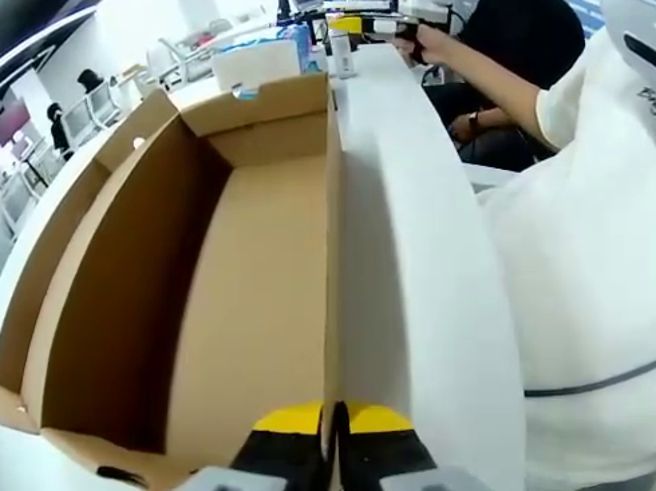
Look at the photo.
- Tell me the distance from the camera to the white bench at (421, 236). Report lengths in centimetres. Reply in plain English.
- About 20.8 cm.
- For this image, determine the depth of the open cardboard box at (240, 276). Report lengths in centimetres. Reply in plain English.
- Somewhere near 20.7 cm.
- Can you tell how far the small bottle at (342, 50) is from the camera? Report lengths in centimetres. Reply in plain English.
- I'd estimate 37.8 cm.
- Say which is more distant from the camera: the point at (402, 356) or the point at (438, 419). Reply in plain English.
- The point at (402, 356) is the more distant one.
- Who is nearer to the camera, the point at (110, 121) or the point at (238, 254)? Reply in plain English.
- The point at (238, 254) is nearer the lens.
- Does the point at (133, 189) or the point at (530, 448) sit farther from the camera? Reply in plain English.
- It would be the point at (133, 189).
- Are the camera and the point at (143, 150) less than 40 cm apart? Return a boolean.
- True
